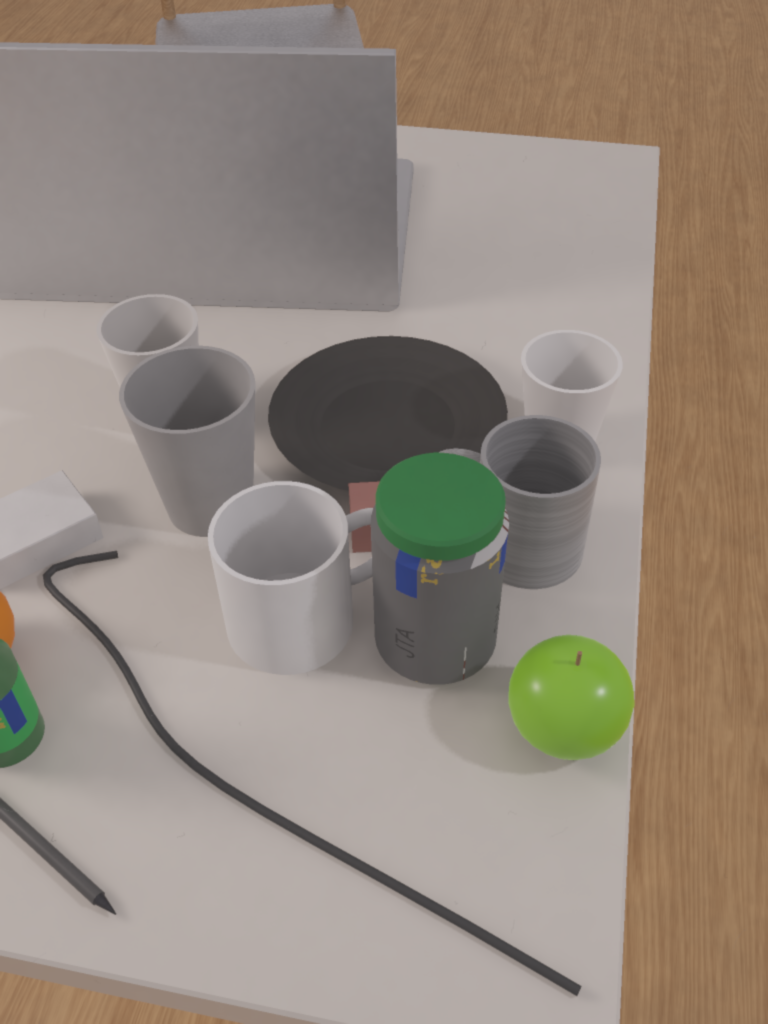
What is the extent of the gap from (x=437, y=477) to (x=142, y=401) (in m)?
0.22

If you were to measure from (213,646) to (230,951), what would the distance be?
0.19 m

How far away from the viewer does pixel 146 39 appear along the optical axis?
3.34 m

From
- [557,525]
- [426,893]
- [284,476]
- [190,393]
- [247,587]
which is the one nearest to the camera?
[426,893]

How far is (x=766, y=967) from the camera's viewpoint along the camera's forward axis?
4.417 ft

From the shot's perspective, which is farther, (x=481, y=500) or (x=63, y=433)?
(x=63, y=433)

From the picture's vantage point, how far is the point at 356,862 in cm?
54.0

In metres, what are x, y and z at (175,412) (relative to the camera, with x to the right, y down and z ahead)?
(-0.140, -0.067, 0.698)

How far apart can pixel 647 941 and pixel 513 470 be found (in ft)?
3.10

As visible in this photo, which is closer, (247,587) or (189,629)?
(247,587)

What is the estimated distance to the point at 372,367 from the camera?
810 mm

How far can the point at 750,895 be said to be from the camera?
141.1 centimetres

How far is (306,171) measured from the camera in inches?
30.35

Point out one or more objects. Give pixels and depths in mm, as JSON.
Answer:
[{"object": "laptop", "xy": [202, 175], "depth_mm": 780}, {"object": "cup", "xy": [198, 454], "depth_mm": 635}]

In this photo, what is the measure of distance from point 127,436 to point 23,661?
8.01 inches

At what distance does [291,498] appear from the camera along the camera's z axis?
0.62 metres

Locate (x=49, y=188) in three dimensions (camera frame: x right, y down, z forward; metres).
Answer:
(-0.257, -0.248, 0.799)

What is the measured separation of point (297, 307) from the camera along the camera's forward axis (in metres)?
0.88
